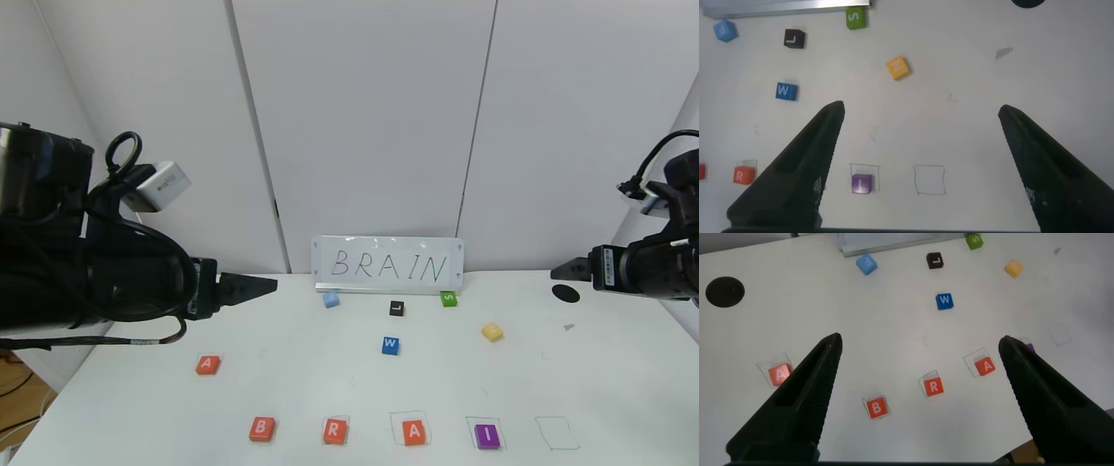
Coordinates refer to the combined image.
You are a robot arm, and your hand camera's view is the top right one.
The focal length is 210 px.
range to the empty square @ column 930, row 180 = 34.5cm
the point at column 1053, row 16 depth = 31.5cm
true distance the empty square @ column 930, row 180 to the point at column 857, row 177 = 12.0cm
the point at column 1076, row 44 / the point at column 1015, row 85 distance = 10.4cm
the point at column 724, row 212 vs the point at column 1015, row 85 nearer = The point at column 1015, row 85
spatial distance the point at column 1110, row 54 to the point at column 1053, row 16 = 9.6cm
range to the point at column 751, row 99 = 39.7cm
